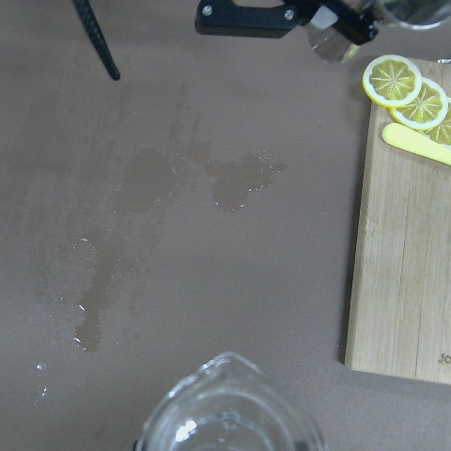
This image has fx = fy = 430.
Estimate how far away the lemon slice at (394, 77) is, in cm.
46.1
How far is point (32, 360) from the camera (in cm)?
44.1
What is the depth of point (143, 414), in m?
0.435
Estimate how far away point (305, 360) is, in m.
0.440
